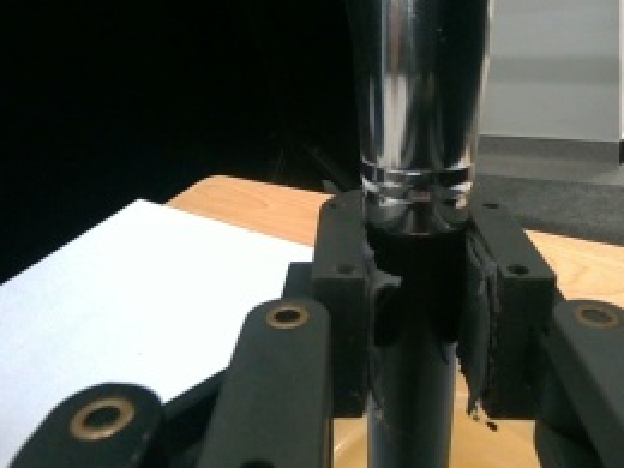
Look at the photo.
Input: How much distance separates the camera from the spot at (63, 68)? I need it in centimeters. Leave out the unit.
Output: 93
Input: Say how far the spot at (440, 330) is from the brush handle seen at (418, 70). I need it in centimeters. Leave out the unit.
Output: 4
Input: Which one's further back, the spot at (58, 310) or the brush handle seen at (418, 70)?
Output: spot at (58, 310)
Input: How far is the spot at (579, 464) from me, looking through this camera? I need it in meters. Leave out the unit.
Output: 0.06
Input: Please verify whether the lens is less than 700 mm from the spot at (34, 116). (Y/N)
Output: N
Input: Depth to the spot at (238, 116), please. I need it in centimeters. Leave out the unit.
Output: 124
